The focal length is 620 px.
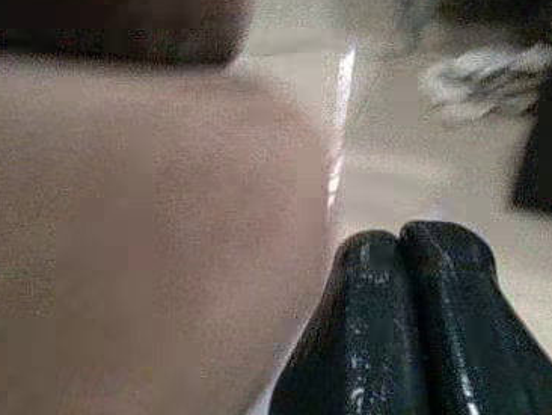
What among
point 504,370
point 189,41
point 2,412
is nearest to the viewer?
point 504,370

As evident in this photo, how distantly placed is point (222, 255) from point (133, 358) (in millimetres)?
87

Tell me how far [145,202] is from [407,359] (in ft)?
1.151

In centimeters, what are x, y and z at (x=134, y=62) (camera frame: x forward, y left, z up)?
(62.7, 13.8, 14.3)

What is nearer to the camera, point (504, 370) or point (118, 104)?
point (504, 370)

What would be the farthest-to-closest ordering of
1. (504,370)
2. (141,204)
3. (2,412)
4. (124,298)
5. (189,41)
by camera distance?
(189,41), (141,204), (124,298), (2,412), (504,370)

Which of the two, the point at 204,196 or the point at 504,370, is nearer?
the point at 504,370

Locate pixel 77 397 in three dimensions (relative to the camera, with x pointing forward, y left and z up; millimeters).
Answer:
(296, 90, -87)

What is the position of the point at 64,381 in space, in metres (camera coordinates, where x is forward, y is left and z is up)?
(0.300, 0.097, -0.080)

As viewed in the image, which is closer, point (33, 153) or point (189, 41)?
point (33, 153)

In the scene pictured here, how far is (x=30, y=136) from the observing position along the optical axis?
1.520ft

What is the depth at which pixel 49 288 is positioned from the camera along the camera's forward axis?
33.3cm

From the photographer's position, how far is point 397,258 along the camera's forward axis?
3.27 inches

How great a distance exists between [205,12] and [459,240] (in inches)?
22.49

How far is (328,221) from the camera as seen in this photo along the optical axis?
48.5 centimetres

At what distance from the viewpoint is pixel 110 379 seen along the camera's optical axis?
306mm

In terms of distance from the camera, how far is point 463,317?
6.6 cm

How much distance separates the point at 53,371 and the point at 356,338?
268 mm

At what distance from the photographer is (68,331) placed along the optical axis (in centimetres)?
31.7

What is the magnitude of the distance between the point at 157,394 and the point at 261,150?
233 millimetres

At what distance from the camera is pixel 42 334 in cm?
31.3

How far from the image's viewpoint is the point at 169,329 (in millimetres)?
332

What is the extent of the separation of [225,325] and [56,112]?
0.254 m
